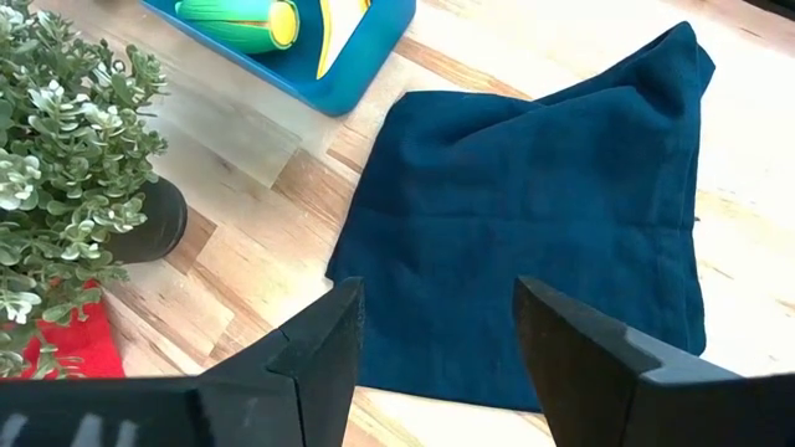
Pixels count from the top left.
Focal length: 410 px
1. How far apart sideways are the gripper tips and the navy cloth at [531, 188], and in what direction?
68 millimetres right
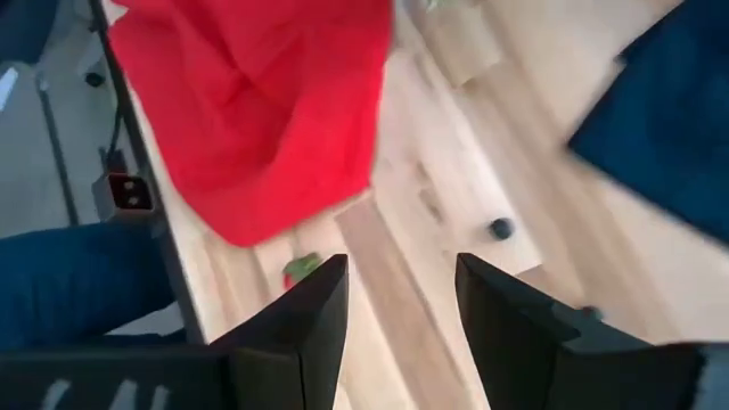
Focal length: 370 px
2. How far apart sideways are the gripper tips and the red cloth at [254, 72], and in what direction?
119 millimetres left
